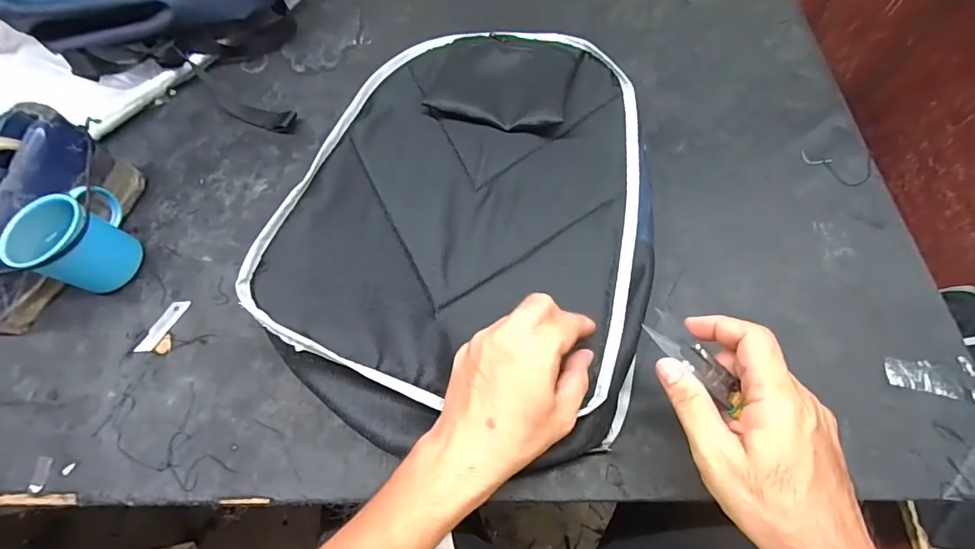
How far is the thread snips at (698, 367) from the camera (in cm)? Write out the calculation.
Endpoints: (643, 325), (736, 417)
Real span ≈ 9.2 cm
Span in pixels = √((736 - 643)² + (417 - 325)²) = 131 px
Focal length ≈ 440 px
Depth = focal length · real span / span in pixels = 440 · 9.2 / 131 = 30.9 cm
